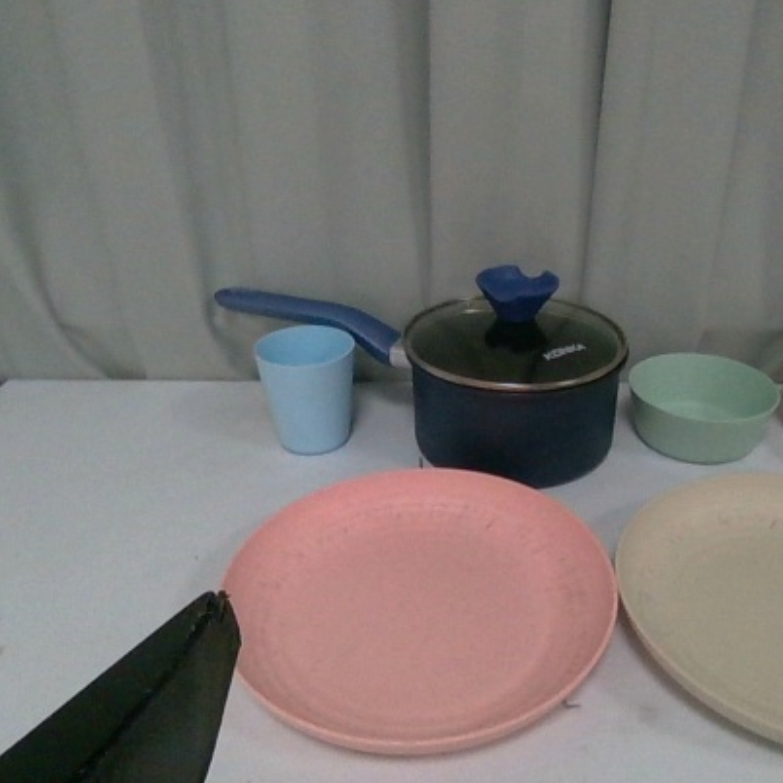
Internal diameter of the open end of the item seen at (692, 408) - 11 cm
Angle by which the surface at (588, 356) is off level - 17°
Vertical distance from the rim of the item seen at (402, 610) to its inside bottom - 3 cm
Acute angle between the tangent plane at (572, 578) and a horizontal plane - 35°
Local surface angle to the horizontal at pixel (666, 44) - 86°
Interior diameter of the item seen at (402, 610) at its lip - 21 cm
